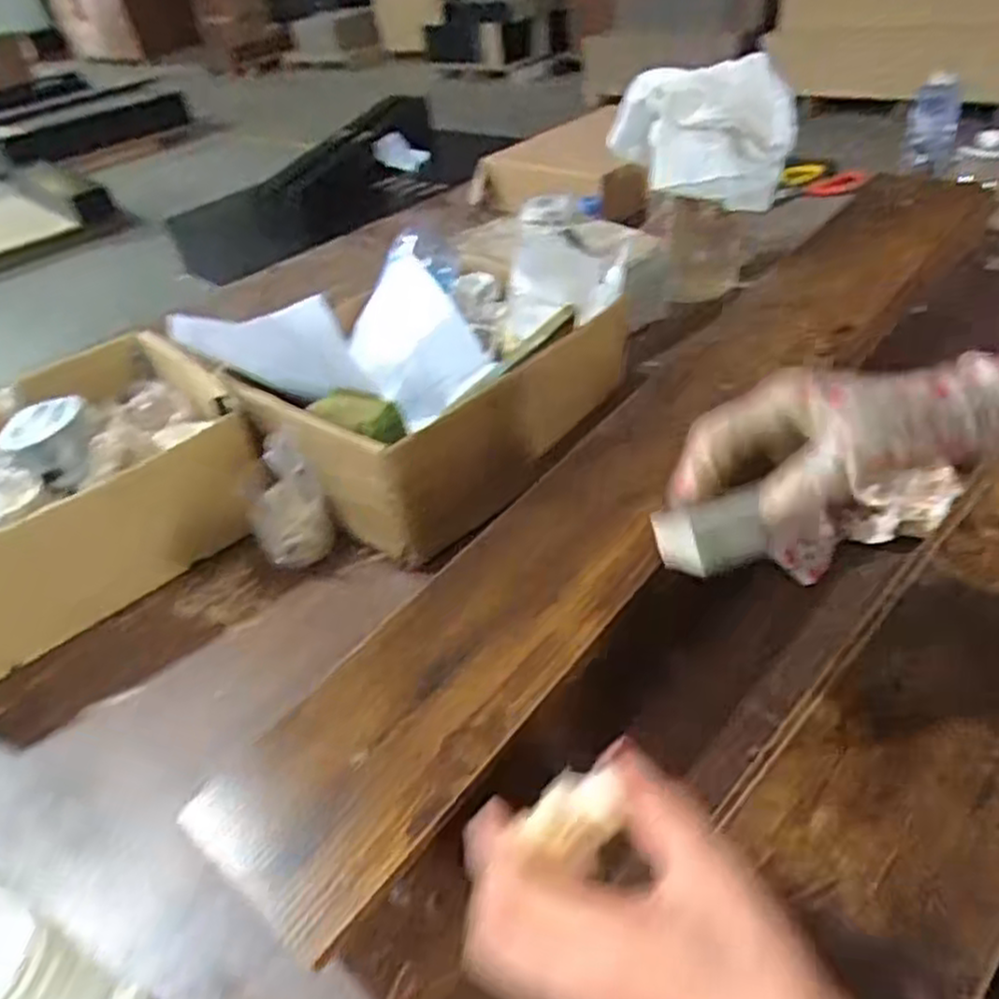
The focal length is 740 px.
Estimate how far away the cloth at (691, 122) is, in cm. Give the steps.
Opposite edges: (609, 132), (798, 131)
Real span: about 22.3 cm
Span in the image = sqrt((798 - 609)^2 + (132 - 131)^2) = 189 px
Depth = focal length * real span / span in the image = 740 * 22.3 / 189 = 87.3 cm
